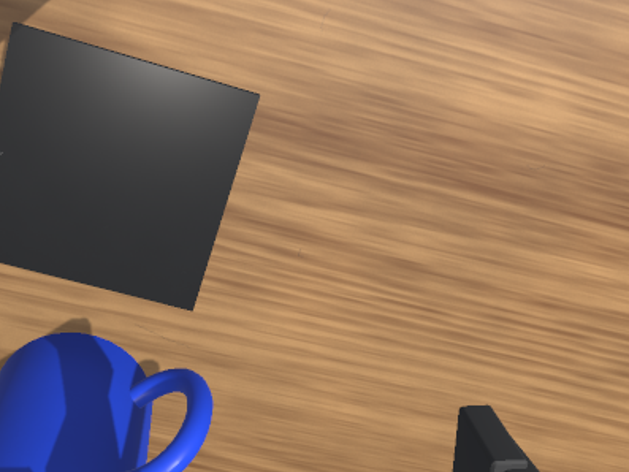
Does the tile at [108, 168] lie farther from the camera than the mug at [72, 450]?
Yes
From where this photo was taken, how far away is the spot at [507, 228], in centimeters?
33.7 centimeters
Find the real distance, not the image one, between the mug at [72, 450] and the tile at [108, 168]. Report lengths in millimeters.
112 millimeters
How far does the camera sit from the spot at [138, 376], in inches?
12.9 inches
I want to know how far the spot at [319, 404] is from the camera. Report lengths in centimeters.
35.7 centimeters
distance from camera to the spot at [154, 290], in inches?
12.6 inches
